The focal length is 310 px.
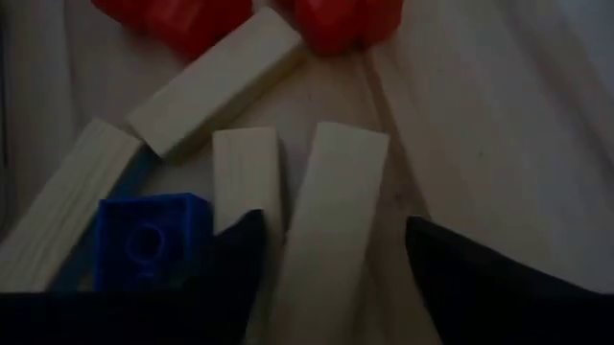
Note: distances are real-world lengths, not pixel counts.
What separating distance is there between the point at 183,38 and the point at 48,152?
0.075m

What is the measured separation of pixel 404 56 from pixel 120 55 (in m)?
0.127

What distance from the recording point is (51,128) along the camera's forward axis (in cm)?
13.3

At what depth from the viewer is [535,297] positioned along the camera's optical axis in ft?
0.181

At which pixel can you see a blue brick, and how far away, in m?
(144, 239), 0.104 m

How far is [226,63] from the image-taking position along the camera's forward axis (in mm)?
130

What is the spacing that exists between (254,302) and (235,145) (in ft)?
0.182

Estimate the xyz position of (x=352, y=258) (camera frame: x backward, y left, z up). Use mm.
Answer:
(-99, -14, -27)

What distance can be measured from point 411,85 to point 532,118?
0.165 feet

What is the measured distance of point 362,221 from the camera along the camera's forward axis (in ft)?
0.322

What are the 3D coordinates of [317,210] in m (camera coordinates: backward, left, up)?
(-0.100, -0.003, -0.012)

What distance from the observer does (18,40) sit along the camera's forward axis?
0.470 feet

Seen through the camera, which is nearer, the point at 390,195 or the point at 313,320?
the point at 313,320

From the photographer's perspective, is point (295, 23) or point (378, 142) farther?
point (295, 23)

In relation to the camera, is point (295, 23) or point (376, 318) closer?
point (376, 318)

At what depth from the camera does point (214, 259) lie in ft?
0.233

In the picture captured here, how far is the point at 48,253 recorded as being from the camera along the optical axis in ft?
0.368

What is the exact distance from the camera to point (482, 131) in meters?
0.124
